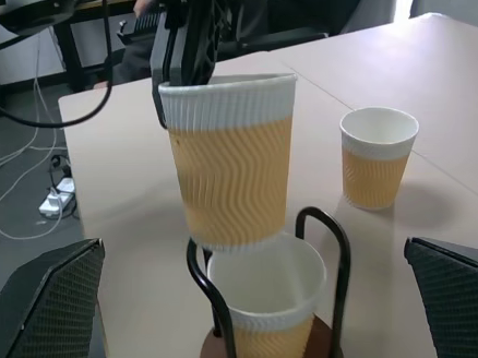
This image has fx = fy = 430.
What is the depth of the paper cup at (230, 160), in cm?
21.9
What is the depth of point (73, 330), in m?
0.082
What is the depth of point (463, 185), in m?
0.458
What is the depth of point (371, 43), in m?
0.824
